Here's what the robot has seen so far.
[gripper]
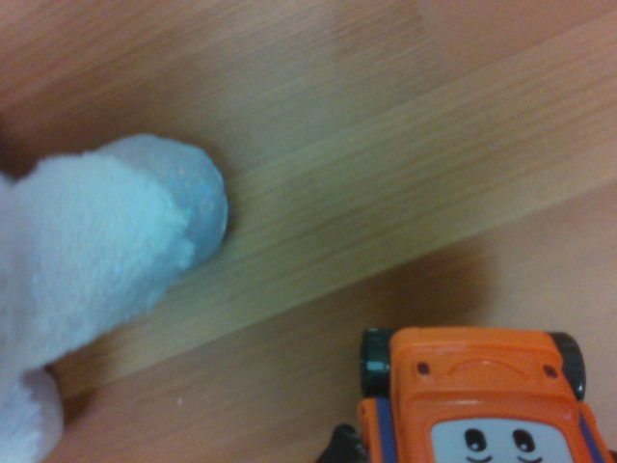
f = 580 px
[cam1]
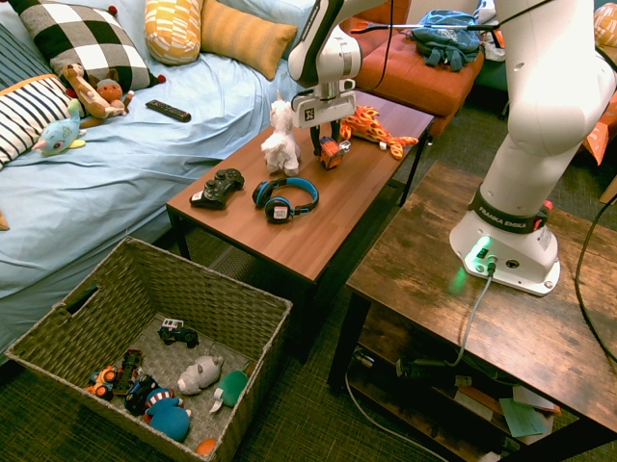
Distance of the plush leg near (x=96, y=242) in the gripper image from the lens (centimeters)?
I'd say 12.4 cm.
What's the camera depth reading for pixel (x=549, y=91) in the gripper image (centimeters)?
It's about 16.2 cm away.
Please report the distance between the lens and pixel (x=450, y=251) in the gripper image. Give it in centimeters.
The depth is 17.1 cm.
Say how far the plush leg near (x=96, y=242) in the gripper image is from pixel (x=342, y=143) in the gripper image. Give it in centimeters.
~7.4 cm
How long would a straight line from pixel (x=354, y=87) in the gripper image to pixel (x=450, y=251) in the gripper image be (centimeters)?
About 5.5 cm.
